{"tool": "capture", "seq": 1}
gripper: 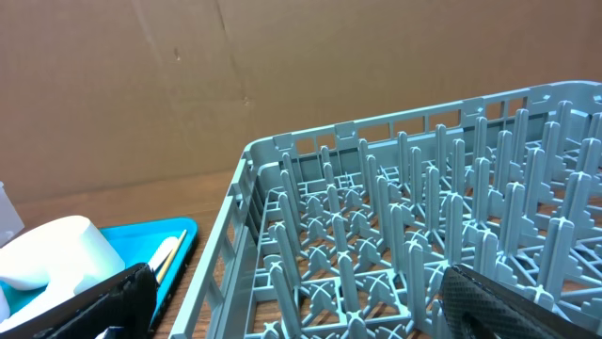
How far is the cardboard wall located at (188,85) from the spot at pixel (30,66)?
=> 31.2 centimetres.
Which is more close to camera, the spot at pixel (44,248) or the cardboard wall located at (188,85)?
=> The spot at pixel (44,248).
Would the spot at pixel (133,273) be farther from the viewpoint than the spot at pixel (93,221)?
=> No.
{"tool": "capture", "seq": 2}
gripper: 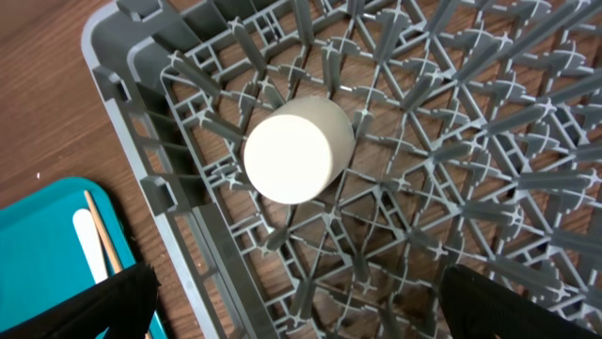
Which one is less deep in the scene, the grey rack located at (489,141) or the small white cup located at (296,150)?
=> The small white cup.
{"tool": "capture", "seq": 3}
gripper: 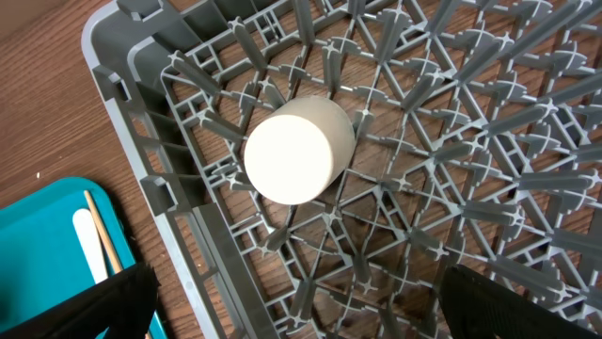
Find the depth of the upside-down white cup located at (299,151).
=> 18.3 centimetres.
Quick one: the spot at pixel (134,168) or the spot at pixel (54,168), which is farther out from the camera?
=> The spot at pixel (54,168).
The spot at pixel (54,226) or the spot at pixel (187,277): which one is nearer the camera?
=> The spot at pixel (187,277).
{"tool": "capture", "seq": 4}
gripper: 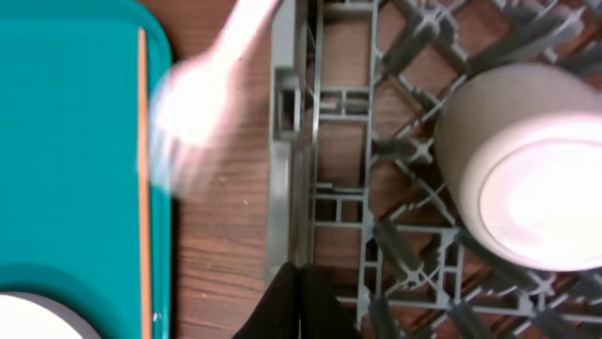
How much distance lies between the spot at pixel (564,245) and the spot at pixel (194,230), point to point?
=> 21.7 centimetres.
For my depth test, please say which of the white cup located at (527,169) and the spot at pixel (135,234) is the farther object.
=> The spot at pixel (135,234).
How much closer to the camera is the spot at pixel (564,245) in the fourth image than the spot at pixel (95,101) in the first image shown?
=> 51.3 centimetres.
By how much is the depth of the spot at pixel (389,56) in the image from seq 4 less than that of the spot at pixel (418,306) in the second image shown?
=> 7.1 centimetres.
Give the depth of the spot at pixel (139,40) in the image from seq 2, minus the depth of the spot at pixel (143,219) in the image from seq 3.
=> -5.8 centimetres.
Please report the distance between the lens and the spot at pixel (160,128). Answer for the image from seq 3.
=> 27.4 centimetres.
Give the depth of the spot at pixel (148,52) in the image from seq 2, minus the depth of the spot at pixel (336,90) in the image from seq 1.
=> -29.2 centimetres.
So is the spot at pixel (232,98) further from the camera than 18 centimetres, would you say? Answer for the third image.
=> Yes.
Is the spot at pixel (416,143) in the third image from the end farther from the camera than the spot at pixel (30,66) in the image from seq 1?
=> No.
